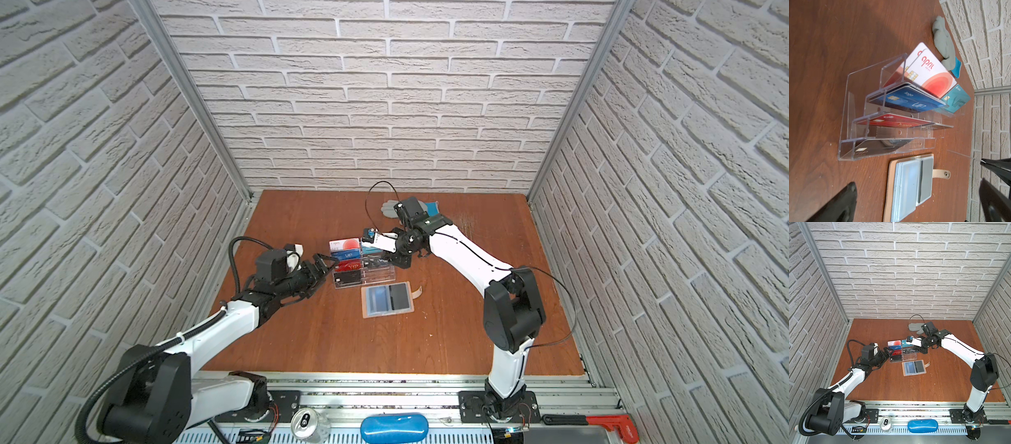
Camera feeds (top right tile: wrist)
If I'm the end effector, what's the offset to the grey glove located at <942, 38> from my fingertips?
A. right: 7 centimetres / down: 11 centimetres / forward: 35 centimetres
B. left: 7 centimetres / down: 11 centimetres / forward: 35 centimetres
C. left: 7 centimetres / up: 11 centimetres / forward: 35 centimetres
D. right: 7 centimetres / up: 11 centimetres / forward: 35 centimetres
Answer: D. right: 7 centimetres / up: 11 centimetres / forward: 35 centimetres
